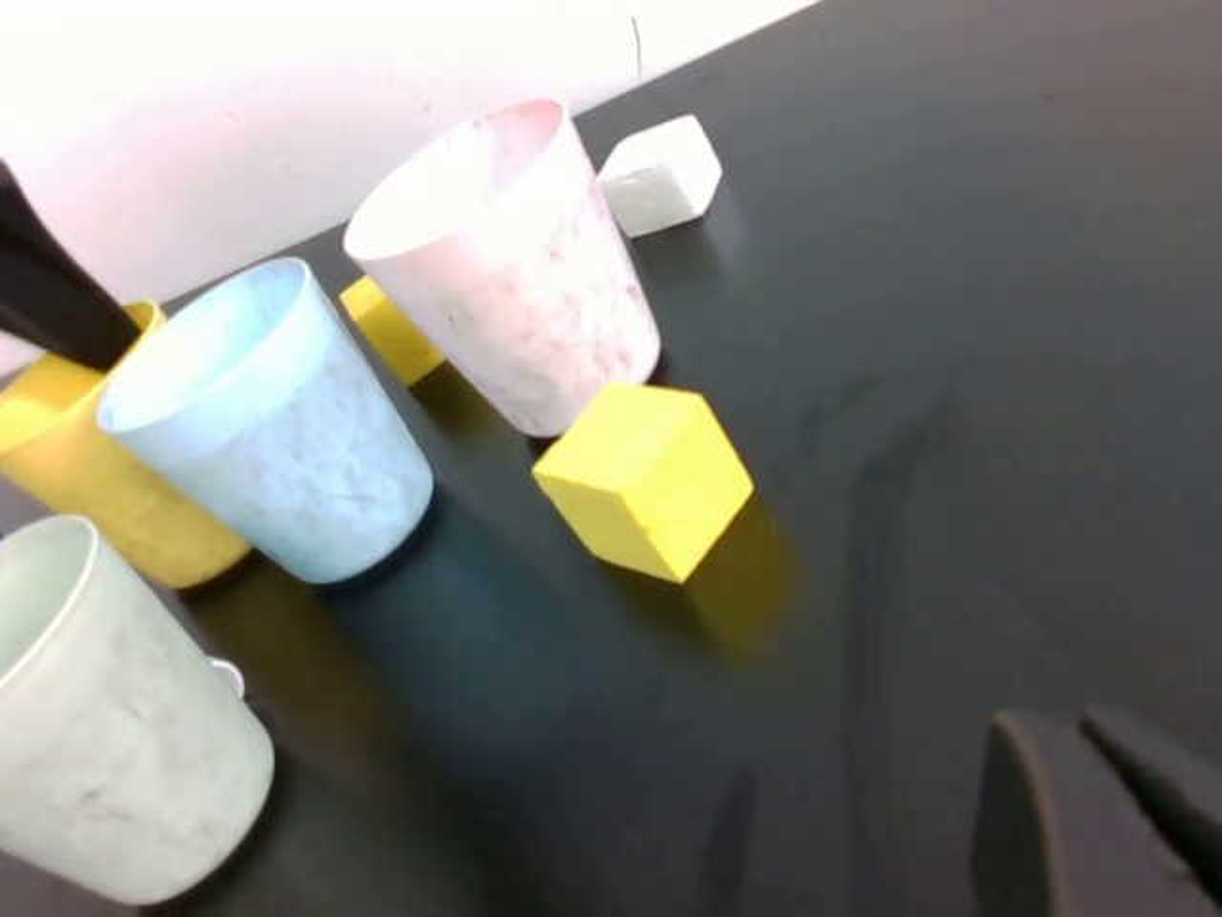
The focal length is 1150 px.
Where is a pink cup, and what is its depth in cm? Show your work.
Location: (489, 239)
Opposite edges: (424, 333), (610, 216)
Size in the image = √((610 - 424)² + (333 - 216)²) = 220 px
Real size ≈ 5.5 cm
Depth = focal length × real size / size in the image = 1150 × 5.5 / 220 = 28.8 cm
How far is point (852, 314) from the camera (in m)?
0.29
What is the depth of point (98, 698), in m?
0.22
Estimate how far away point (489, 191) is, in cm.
31.7
